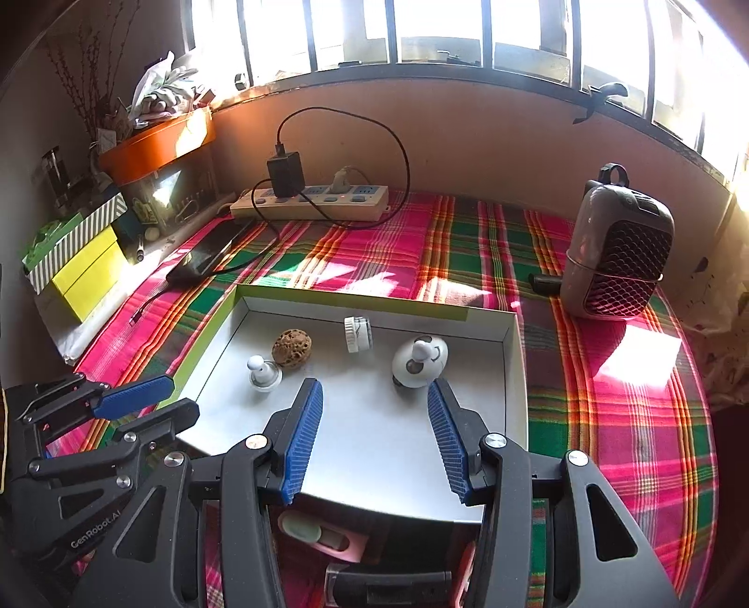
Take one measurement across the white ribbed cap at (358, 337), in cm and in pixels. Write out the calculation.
Real span ≈ 2.6 cm
Endpoints: (356, 316), (360, 351)
Span in pixels = √((360 - 356)² + (351 - 316)²) = 35 px
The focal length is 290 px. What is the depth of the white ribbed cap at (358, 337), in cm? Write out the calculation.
Distance from the camera = focal length · real span / span in pixels = 290 · 2.6 / 35 = 21.5 cm
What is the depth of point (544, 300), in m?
0.256
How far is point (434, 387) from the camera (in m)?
0.111
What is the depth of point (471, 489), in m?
0.062
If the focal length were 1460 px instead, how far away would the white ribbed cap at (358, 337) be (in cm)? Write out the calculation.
Distance from the camera = focal length · real span / span in pixels = 1460 · 2.6 / 35 = 108.5 cm
